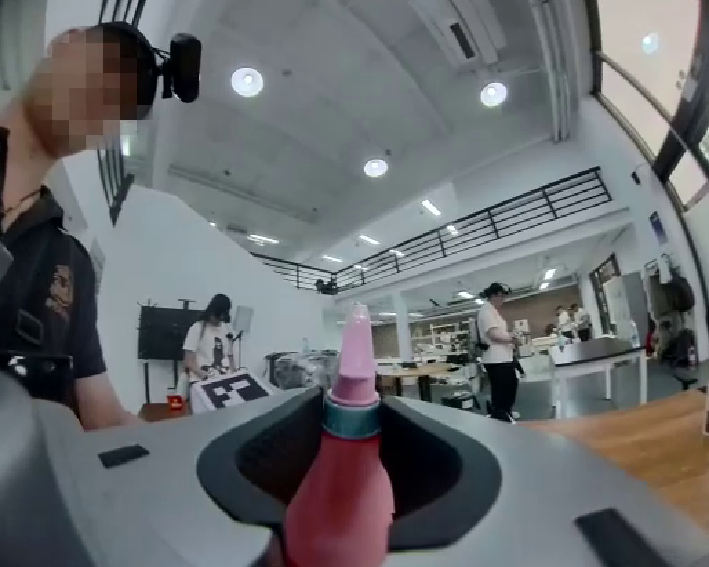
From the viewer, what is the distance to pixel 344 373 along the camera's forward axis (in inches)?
3.31

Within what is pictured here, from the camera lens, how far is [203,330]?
4.801 feet

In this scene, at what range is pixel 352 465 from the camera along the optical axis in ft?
0.25

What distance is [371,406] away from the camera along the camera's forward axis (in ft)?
0.27

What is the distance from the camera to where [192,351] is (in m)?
1.33

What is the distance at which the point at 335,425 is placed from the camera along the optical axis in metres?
0.08

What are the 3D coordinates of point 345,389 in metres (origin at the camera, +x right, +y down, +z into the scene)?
(-0.004, 0.045, 0.083)

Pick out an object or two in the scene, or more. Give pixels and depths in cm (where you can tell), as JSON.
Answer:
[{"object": "bottle", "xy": [333, 520]}, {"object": "collar", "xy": [351, 418], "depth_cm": 8.0}]

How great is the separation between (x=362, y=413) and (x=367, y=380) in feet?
0.05

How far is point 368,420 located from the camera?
80 millimetres

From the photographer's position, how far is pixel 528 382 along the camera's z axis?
2857mm

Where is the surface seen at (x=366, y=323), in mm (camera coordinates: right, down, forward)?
(6, 20, 102)

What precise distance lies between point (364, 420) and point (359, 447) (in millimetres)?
14
